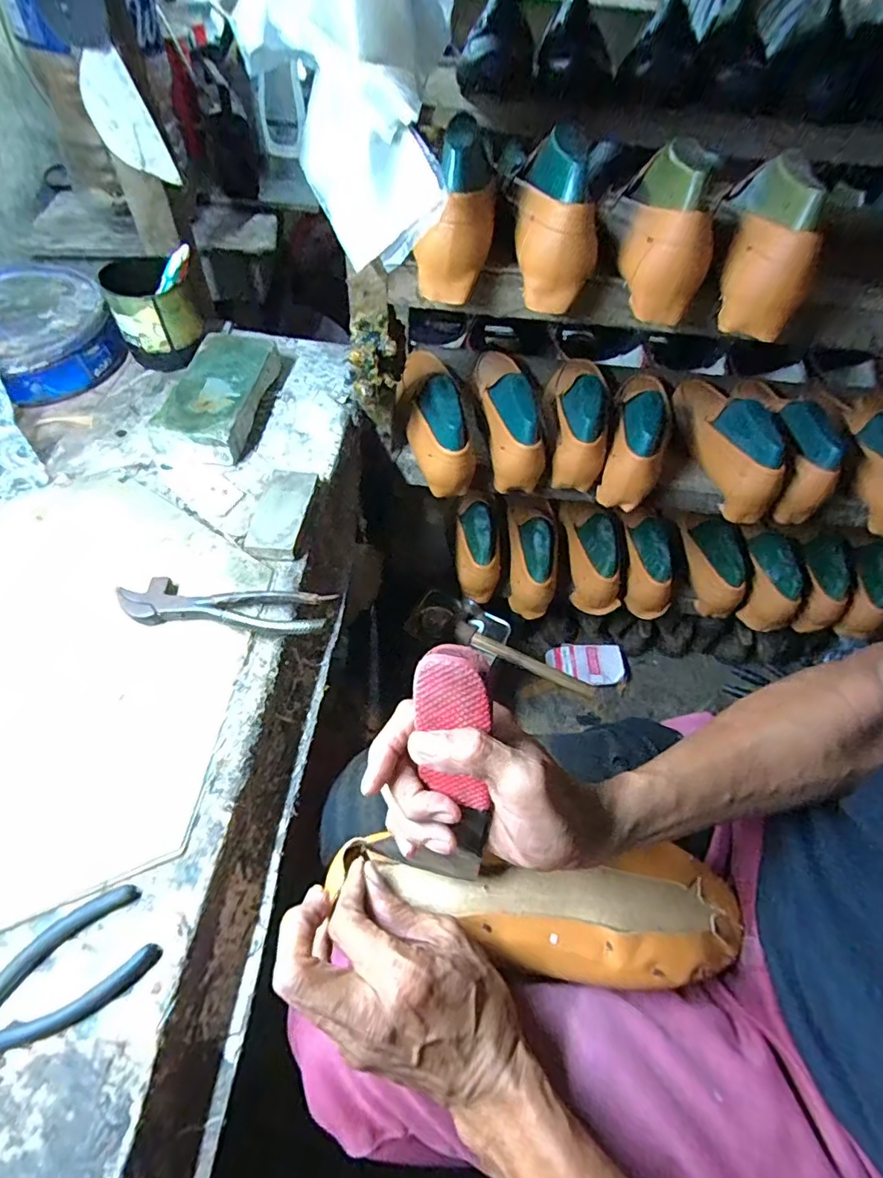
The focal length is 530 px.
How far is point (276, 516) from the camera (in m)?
0.53
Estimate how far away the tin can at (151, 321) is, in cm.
64.7
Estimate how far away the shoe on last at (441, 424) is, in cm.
69.7
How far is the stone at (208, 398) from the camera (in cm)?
61.6
